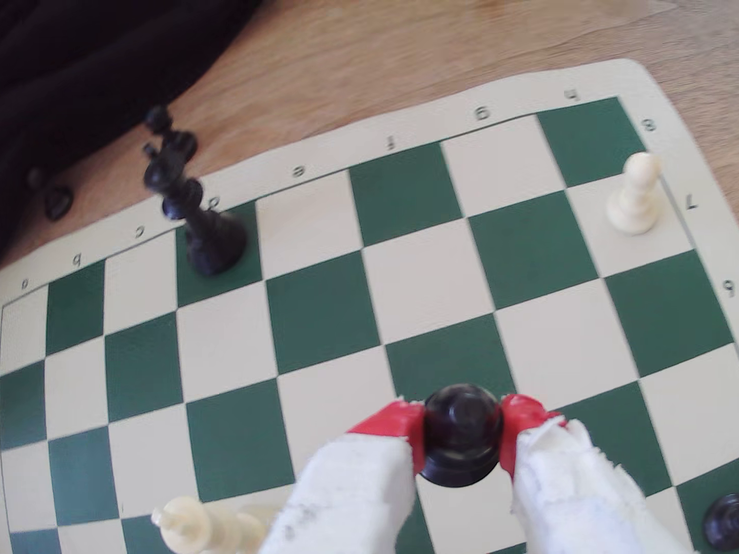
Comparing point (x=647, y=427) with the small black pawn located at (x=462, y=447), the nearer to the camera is the small black pawn located at (x=462, y=447).
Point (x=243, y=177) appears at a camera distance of 10 inches.
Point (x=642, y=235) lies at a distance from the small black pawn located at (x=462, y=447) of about 5 inches.
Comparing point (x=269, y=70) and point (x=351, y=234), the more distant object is point (x=269, y=70).
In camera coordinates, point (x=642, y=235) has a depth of 8 inches.
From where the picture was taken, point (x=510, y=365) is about 8 inches away.
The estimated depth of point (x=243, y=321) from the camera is 9 inches.
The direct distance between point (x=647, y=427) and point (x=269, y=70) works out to 9 inches.
